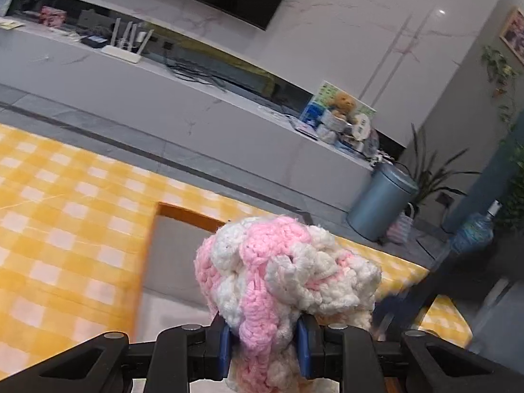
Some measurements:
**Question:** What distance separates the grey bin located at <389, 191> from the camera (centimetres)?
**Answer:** Close to 171.7cm.

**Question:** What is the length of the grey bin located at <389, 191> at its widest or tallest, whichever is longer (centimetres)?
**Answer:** It's 39.4cm long.

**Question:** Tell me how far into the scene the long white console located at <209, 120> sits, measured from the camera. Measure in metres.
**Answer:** I'd estimate 1.570m.

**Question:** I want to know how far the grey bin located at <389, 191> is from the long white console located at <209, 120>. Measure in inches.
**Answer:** I'd say 37.1in.

